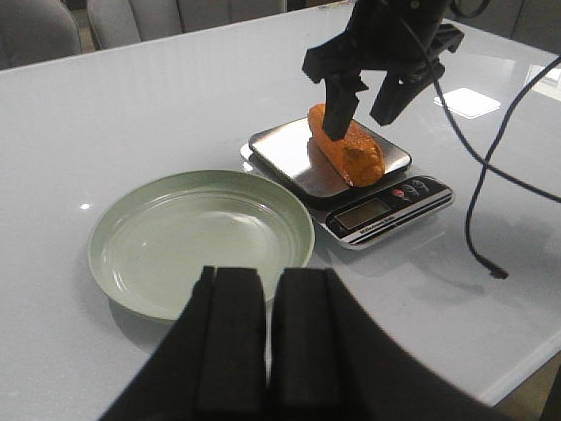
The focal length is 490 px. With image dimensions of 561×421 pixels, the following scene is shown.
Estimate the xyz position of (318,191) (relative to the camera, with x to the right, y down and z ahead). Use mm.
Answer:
(37, -18, 473)

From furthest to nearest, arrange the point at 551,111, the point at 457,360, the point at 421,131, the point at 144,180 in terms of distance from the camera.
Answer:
the point at 551,111
the point at 421,131
the point at 144,180
the point at 457,360

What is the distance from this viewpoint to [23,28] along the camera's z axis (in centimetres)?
95.9

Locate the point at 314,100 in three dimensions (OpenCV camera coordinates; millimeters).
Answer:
(50, -161, 711)

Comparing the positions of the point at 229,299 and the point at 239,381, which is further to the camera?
the point at 229,299

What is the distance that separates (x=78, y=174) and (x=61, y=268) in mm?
153

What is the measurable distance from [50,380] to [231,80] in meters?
0.53

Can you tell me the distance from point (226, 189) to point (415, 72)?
0.22 m

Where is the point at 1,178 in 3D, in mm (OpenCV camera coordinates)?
(-315, -36, 551)

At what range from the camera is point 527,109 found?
0.70 metres

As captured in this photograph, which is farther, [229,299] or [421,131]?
[421,131]

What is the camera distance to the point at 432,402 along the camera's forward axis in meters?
0.07

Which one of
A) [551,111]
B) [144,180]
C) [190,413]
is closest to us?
[190,413]

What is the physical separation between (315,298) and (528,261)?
420 millimetres

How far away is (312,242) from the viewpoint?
0.43 metres

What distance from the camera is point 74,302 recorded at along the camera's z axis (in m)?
0.41

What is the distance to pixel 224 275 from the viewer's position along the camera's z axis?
0.11 metres

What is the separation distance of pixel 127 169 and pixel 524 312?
429 millimetres

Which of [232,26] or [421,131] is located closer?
[421,131]

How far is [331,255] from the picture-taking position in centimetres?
45.9

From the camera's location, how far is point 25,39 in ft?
3.18

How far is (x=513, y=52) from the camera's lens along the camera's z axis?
0.86m

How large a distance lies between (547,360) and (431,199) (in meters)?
0.17
